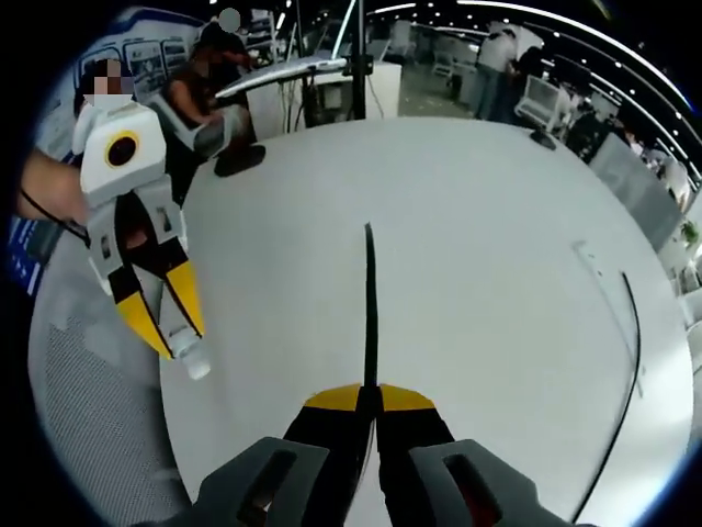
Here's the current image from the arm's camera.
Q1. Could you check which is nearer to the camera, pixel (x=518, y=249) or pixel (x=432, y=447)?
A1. Pixel (x=432, y=447)

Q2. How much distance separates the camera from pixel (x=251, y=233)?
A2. 25.5 cm

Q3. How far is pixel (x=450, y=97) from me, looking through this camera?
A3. 291.1 cm

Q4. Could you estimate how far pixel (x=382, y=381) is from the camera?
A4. 16.9 cm

